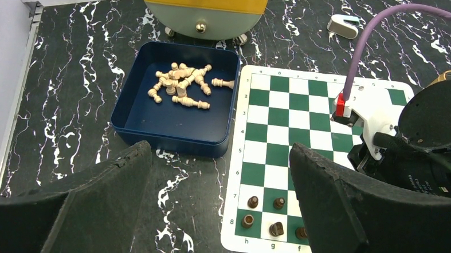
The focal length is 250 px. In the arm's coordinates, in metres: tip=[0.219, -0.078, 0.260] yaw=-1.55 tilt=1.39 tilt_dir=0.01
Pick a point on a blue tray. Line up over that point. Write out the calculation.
Blue tray: at (181, 129)
Spot straight below the gripper: (218, 212)
Error right in the image ≈ -0.063 m
Error up in the image ≈ 0.136 m
Image right, in the arm's axes = (cos(yaw), sin(yaw)) = (cos(-1.55), sin(-1.55)) = (0.021, -1.000)
Image up, in the arm's axes = (-sin(yaw), cos(yaw)) = (1.000, 0.021)
Move = error right × image right + error up × image up = -0.063 × (0.021, -1.000) + 0.136 × (1.000, 0.021) = (0.135, 0.066) m
Target = tip + move = (0.219, -0.078) + (0.135, 0.066) = (0.354, -0.012) m
Distance to move = √(0.135² + 0.066²) = 0.150 m
Lined up already (within 0.02 m)? 0.150 ≥ 0.02, so no
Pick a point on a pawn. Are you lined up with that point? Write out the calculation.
Pawn: at (152, 92)
Spot straight below the gripper: (218, 212)
Error right in the image ≈ -0.121 m
Error up in the image ≈ 0.205 m
Image right, in the arm's axes = (cos(yaw), sin(yaw)) = (cos(-1.55), sin(-1.55)) = (0.021, -1.000)
Image up, in the arm's axes = (-sin(yaw), cos(yaw)) = (1.000, 0.021)
Move = error right × image right + error up × image up = -0.121 × (0.021, -1.000) + 0.205 × (1.000, 0.021) = (0.202, 0.125) m
Target = tip + move = (0.219, -0.078) + (0.202, 0.125) = (0.421, 0.047) m
Distance to move = √(0.202² + 0.125²) = 0.238 m
Lined up (within 0.02 m)? 0.238 ≥ 0.02, so no
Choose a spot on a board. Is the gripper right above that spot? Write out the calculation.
Board: at (286, 97)
Spot straight below the gripper: (218, 212)
Error right in the image ≈ 0.125 m
Error up in the image ≈ 0.205 m
Image right, in the arm's axes = (cos(yaw), sin(yaw)) = (cos(-1.55), sin(-1.55)) = (0.021, -1.000)
Image up, in the arm's axes = (-sin(yaw), cos(yaw)) = (1.000, 0.021)
Move = error right × image right + error up × image up = 0.125 × (0.021, -1.000) + 0.205 × (1.000, 0.021) = (0.208, -0.121) m
Target = tip + move = (0.219, -0.078) + (0.208, -0.121) = (0.427, -0.199) m
Distance to move = √(0.208² + (-0.121)²) = 0.241 m
Lined up (within 0.02 m)? 0.241 ≥ 0.02, so no
